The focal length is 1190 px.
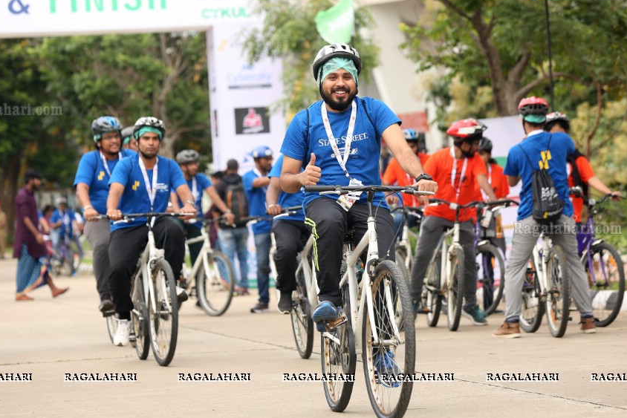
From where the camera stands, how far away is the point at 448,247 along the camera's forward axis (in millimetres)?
11668

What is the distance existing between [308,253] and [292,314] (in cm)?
58

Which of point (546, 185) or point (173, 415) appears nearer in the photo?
point (173, 415)

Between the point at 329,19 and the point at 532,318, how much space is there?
964cm

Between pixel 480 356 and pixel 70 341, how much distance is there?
4.72m

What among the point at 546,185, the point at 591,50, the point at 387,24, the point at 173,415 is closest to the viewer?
the point at 173,415

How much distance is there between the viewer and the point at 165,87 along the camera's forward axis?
1478 inches

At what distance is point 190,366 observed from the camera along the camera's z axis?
9.39 metres

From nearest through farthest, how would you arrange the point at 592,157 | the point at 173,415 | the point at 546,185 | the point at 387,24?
the point at 173,415 < the point at 546,185 < the point at 592,157 < the point at 387,24

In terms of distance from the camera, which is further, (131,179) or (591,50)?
(591,50)

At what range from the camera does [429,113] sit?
120ft

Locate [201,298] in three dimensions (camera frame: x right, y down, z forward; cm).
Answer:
(-141, 112, 1502)

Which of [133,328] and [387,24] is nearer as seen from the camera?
[133,328]

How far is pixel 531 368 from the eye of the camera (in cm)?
821

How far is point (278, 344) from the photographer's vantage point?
1075 cm

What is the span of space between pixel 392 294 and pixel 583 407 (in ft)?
4.29

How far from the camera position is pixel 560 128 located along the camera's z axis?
1197 cm

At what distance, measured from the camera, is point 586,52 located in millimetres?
16912

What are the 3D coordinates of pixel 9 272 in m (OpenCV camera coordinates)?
(-8.01, 1.66, 31.52)

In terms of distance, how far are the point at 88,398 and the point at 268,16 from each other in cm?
1341

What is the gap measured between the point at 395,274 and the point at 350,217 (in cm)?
88

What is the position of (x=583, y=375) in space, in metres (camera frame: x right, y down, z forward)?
(1.76, 1.08, 7.75)

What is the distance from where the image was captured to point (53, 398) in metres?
7.94
